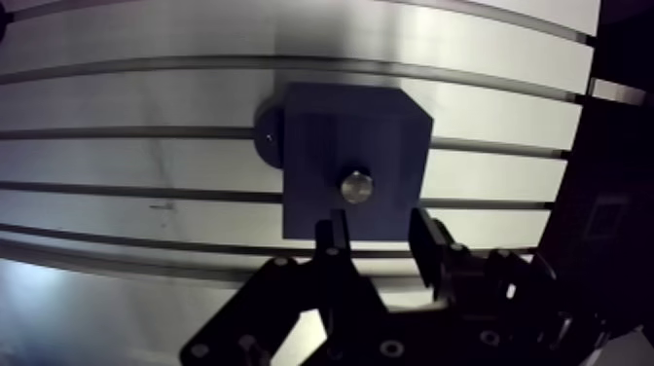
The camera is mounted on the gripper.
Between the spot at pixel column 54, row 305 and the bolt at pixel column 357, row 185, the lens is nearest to the bolt at pixel column 357, row 185.
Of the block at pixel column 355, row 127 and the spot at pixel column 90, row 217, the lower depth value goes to the block at pixel column 355, row 127.
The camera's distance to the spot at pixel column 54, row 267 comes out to 295 mm.
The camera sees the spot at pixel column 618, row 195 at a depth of 1431 mm.
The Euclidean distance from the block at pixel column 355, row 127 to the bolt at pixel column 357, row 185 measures 29 mm.
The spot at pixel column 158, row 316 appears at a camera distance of 321 mm.
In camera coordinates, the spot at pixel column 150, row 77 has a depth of 232 mm.
